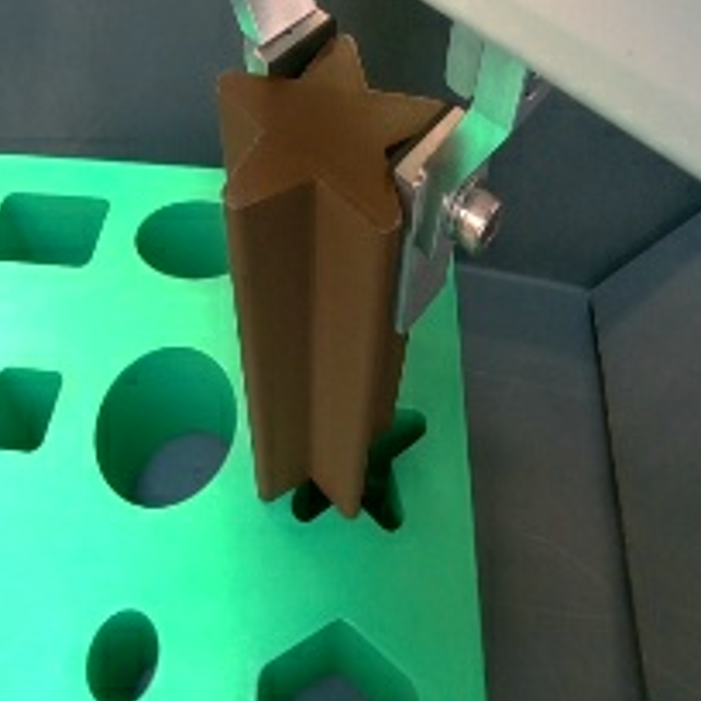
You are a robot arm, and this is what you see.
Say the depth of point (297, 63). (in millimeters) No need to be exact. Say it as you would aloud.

one hundred thirty-four millimetres

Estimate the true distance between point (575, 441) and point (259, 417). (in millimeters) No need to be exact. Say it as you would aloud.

one hundred seventy-seven millimetres

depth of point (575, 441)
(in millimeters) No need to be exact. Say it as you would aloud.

two hundred sixty-one millimetres

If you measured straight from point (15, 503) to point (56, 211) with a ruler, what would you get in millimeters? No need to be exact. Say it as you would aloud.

one hundred twenty-two millimetres

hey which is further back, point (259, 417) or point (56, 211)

point (56, 211)

